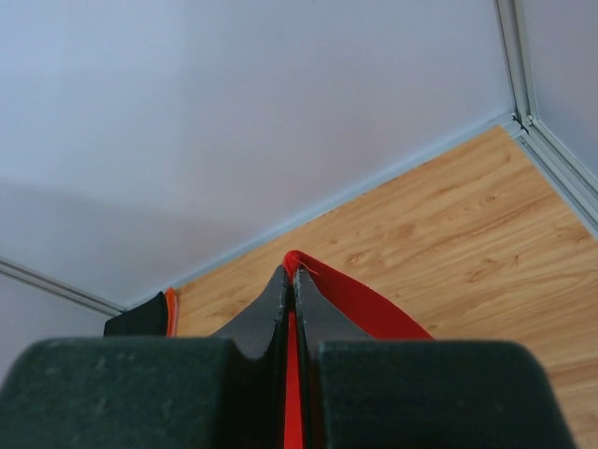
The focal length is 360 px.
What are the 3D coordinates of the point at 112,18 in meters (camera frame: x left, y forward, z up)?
(0.271, 0.531, 0.304)

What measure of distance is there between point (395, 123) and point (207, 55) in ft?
1.238

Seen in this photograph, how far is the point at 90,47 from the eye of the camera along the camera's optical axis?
55.7 centimetres

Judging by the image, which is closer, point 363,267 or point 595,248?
point 595,248

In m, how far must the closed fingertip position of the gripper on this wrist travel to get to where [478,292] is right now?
0.523

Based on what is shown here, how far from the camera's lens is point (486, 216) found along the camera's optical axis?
0.631 meters

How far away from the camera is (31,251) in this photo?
2.898ft

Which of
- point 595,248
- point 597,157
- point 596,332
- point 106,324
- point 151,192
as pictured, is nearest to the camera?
point 596,332

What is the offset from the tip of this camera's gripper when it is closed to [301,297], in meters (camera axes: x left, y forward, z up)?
(-0.003, -0.046, -0.001)

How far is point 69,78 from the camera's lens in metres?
0.588

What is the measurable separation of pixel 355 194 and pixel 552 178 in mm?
373

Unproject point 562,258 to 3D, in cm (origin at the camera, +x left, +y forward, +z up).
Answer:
(-39.8, 53.2, -5.3)

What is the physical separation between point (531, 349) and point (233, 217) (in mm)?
633

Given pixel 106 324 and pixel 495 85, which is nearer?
pixel 495 85

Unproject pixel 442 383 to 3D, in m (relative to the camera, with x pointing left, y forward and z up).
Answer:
(-0.013, 0.031, -0.014)

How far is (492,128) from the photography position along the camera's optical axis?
717 mm

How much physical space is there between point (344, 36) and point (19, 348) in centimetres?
99.8

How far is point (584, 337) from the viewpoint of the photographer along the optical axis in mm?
471

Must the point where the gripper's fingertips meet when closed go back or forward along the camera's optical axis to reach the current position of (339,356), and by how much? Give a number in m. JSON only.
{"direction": "back", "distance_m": 0.115}

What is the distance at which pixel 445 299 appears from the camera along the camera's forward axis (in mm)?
596

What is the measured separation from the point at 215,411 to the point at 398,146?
79.3 centimetres

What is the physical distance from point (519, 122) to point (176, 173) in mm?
707

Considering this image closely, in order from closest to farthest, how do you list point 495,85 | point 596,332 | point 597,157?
1. point 596,332
2. point 597,157
3. point 495,85

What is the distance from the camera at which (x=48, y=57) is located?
0.561m

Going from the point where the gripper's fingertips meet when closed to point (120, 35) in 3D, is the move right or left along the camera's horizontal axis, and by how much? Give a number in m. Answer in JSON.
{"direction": "left", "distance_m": 0.268}

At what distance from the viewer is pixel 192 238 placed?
0.907 m

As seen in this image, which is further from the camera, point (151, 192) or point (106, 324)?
point (106, 324)
